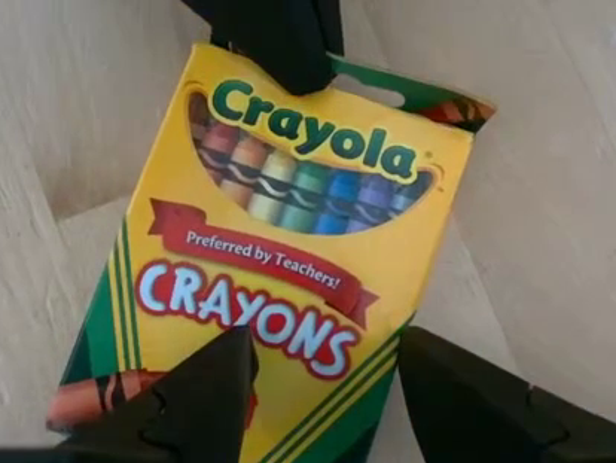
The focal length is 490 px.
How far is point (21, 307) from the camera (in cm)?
11.0
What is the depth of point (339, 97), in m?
0.11
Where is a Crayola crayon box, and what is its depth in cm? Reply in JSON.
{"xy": [283, 228], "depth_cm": 10.5}
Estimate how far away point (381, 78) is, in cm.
11.2
